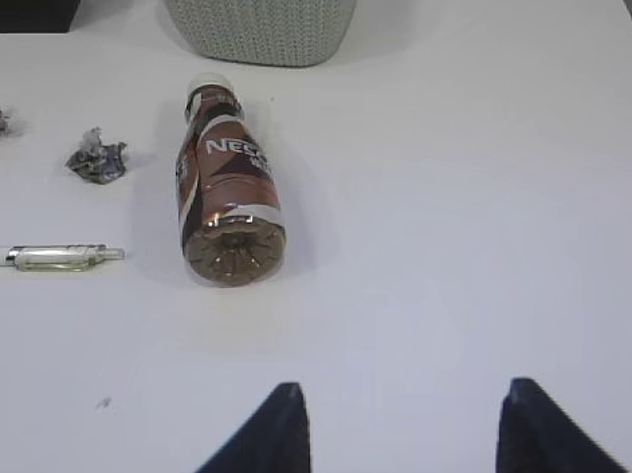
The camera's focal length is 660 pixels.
What's the left-right and up-down distance between where the gripper is pointing and the basket near (269, 15)? (Unit: centimeters) left 8.9 / up 3.7
Tell me the gap between the fingertips and the coffee bottle near (231, 219). (Unit: centimeters) 26.0
How far in front of the end effector tip, along its axis, is the basket near (269, 15)? (Unit: centimeters) 42.0
